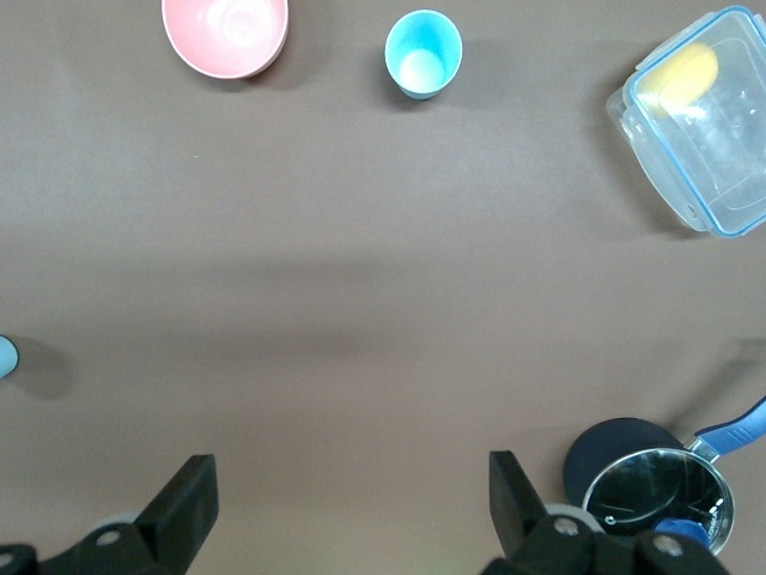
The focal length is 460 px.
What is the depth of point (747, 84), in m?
0.479
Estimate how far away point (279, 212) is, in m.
0.573
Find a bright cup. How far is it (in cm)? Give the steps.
Pixel: (424, 44)
Opposite edges: (395, 80), (452, 23)
Span in the image = √((452 - 395)² + (80 - 23)²) = 81 px
Real span ≈ 8.2 cm
Depth = focal length · real span / span in the image = 460 · 8.2 / 81 = 46.6 cm
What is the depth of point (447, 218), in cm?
56.2
